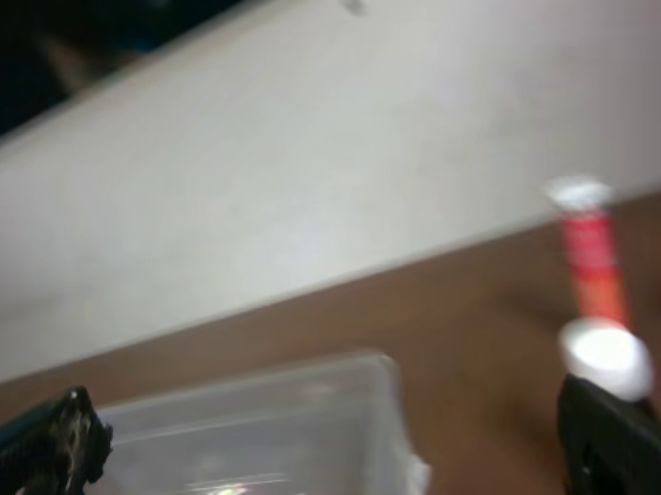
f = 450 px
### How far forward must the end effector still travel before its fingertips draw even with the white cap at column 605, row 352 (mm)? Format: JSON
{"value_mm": 93}

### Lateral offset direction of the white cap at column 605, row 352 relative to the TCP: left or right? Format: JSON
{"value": "right"}

